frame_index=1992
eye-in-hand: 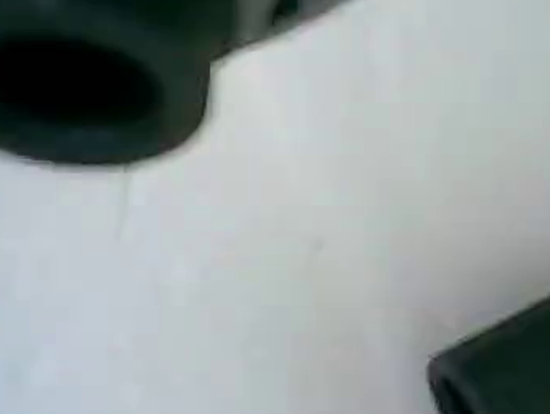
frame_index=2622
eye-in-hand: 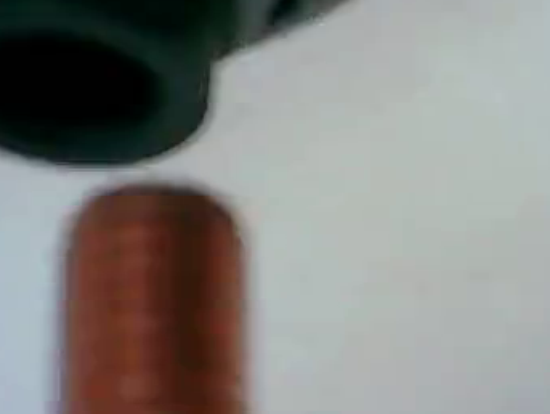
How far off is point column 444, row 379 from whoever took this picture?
It's about 238mm away.
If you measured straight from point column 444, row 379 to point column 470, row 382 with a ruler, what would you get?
Best guess: 9mm.
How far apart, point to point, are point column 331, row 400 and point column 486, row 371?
Close to 55mm.
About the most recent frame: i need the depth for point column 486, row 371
Estimated at 240mm.
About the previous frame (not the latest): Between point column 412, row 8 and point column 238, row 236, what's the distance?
About 94mm.
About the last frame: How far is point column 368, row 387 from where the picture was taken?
I'd say 238mm.
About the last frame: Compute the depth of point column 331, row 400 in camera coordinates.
It's about 234mm away.
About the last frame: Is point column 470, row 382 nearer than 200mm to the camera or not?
No.
